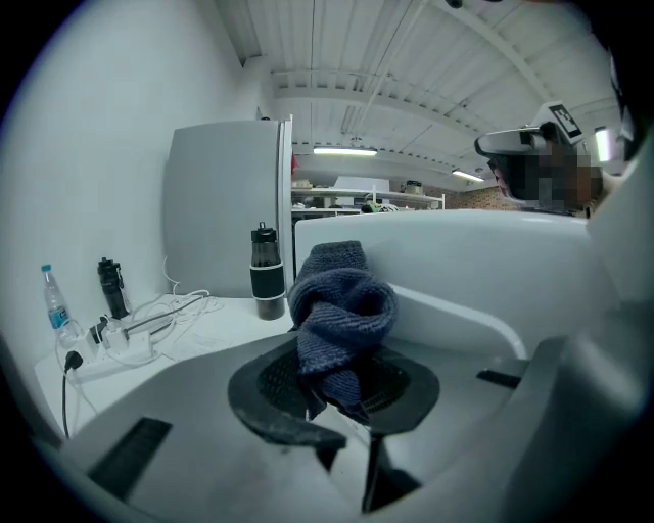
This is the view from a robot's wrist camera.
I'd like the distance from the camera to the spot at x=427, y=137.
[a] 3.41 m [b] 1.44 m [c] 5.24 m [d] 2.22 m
[d] 2.22 m
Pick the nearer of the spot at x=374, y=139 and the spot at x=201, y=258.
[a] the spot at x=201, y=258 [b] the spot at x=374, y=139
[a] the spot at x=201, y=258
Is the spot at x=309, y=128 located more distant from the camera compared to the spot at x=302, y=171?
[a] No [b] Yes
[a] No
